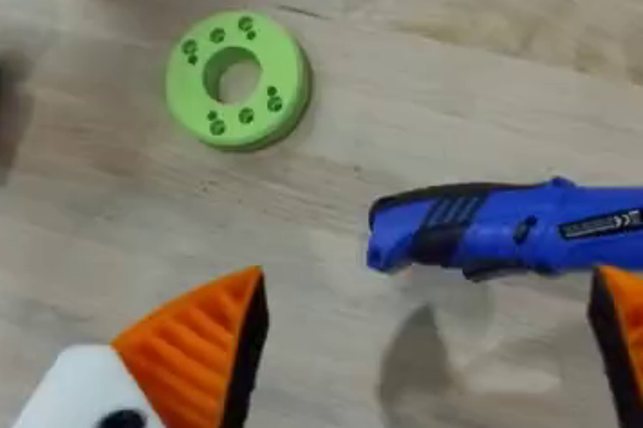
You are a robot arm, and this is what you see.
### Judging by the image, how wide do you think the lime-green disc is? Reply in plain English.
Width-wise, the lime-green disc comes in at 9.0 cm.

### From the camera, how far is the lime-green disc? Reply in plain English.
Looking through the camera, the lime-green disc is about 41.4 cm away.

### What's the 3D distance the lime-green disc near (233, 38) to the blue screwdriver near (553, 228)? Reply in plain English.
A straight line from the lime-green disc near (233, 38) to the blue screwdriver near (553, 228) would be 23.1 cm long.

